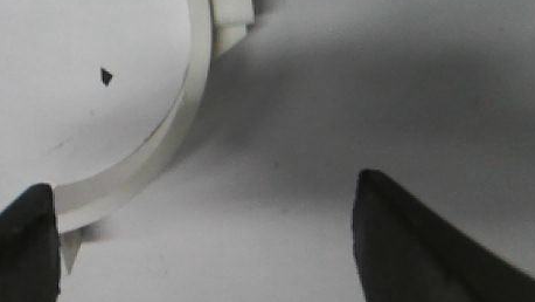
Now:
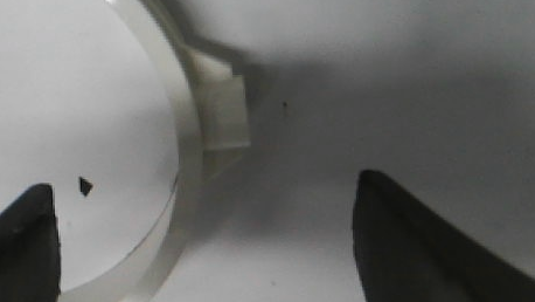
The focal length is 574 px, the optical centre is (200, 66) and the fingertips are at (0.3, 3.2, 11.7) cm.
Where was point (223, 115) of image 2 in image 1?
out of view
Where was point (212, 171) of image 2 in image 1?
[218, 49]
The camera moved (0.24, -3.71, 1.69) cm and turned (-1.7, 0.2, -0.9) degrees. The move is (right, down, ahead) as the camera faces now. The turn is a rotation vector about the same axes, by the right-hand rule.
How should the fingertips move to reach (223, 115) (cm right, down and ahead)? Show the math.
Same point in image 1: out of view, so can't triangulate
Estimated depth ≈ 14.7 cm
Right of the camera = (x − centre x) × depth ÷ focal length = (223 − 200) × 14.7 ÷ 574 = 0.6 cm
Down from the camera = (y − centre y) × depth ÷ focal length = (115 − 66) × 14.7 ÷ 574 = 1.3 cm
From the fingertips = (right, down, depth) − fingertips = (0.6, 1.3, 14.7) − (0.3, 3.2, 11.7) = (0.3, -1.9, 3.0) cm
Between the fingers? no
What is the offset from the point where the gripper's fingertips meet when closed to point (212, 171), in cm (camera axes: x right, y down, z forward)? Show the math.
Same point in image 1: (218, 49)
Lens distortion: small
Corrected for the turn = (218, 49) rotated by (1.7, -0.2, 0.9) degrees = (216, 32)
Shift in y = 32 − 171 = -139 px
Pixels from centre = 32 − 66 = -34 px
Depth = (focal length × move down − pixels from centre × move ahead) ÷ shift = (574 × (-3.71) − (-34) × 1.69) ÷ (-139) = (-2129.54 − (-57.46)) ÷ (-139) = -2072.08 ÷ (-139) = 14.9 cm
Right of the camera = (x − centre x) × depth ÷ focal length = (212 − 200) × 14.9 ÷ 574 = 0.3 cm
Down from the camera = (y − centre y) × depth ÷ focal length = (171 − 66) × 14.9 ÷ 574 = 2.7 cm
From the fingertips = (right, down, depth) − fingertips = (0.3, 2.7, 14.9) − (0.3, 3.2, 11.7) = (0.0, -0.5, 3.2) cm
Between the fingers? no
